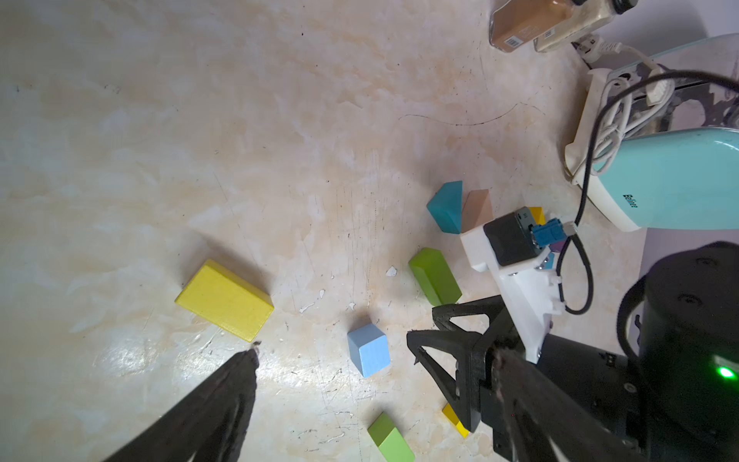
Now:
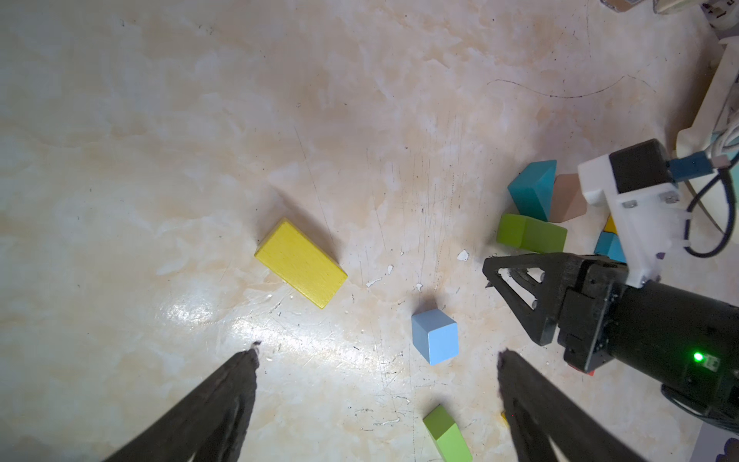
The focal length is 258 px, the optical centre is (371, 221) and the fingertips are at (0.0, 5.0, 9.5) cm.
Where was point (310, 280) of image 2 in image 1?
[235, 317]
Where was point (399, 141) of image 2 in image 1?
[320, 175]
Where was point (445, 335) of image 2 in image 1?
[375, 348]
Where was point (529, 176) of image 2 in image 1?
[443, 195]
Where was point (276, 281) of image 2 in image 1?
[204, 321]
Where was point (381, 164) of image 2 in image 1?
[304, 198]
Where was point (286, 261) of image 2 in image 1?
[208, 302]
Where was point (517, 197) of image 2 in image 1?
[435, 214]
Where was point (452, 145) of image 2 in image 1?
[371, 174]
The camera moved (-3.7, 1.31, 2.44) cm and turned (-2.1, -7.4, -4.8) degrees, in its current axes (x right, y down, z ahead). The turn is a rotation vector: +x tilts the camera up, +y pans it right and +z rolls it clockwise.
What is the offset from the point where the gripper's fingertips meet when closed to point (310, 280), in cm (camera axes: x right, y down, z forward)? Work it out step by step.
In image 1: (235, 317)
Lens distortion: small
Corrected for the turn = (235, 317) rotated by (2.1, 7.4, 4.8) degrees = (270, 292)
Parallax in x = 270 - 310 = -40 px
Pixels from centre = 270 - 371 = -101 px
Depth = (focal length * move right - pixels from centre * move ahead) / parallax = (258 * (-3.7) - (-101) * 2.44) / (-40) = (-954.6 - (-246.44)) / (-40) = -708.16 / (-40) = 17.7 cm
Right of the camera ~ -4.2 cm
Down from the camera ~ 3.8 cm
From the fingertips = (right, down, depth) - fingertips = (-4.2, 3.8, 17.7) - (0.0, 5.0, 9.5) = (-4.2, -1.2, 8.2) cm
Would the fingertips close on that exact spot? no
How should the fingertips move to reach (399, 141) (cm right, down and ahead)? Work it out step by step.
In image 1: (320, 175)
Lens distortion: small
Corrected for the turn = (320, 175) rotated by (2.1, 7.4, 4.8) degrees = (358, 163)
Parallax in x = 358 - 399 = -41 px
Pixels from centre = 358 - 371 = -13 px
Depth = (focal length * move right - pixels from centre * move ahead) / parallax = (258 * (-3.7) - (-13) * 2.44) / (-41) = (-954.6 - (-31.72)) / (-41) = -922.88 / (-41) = 22.5 cm
Right of the camera ~ 2.5 cm
Down from the camera ~ -6.6 cm
From the fingertips = (right, down, depth) - fingertips = (2.5, -6.6, 22.5) - (0.0, 5.0, 9.5) = (2.5, -11.6, 13.0) cm
Would the fingertips close on that exact spot? no
